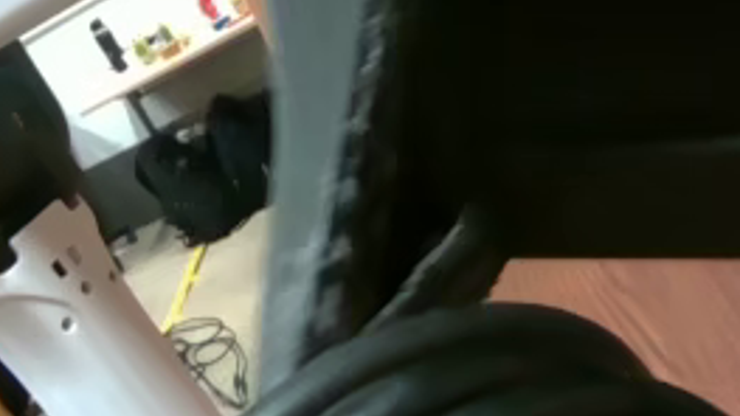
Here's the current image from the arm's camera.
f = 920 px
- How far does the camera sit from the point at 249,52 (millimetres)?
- 3843 mm.
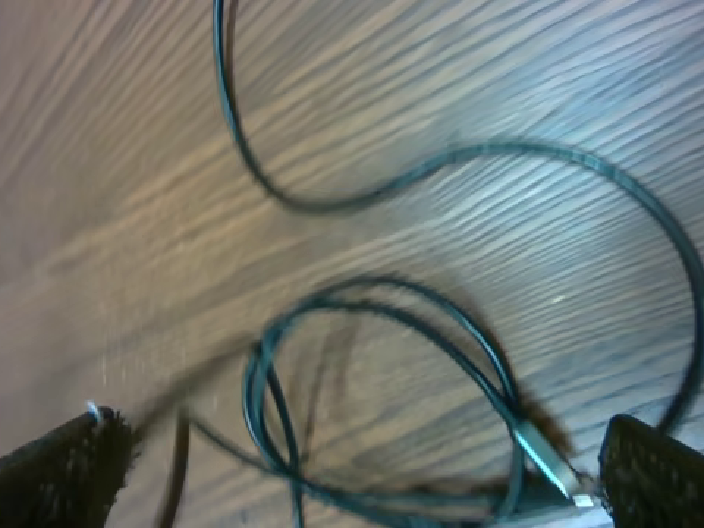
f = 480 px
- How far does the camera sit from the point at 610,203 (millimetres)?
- 171 mm.
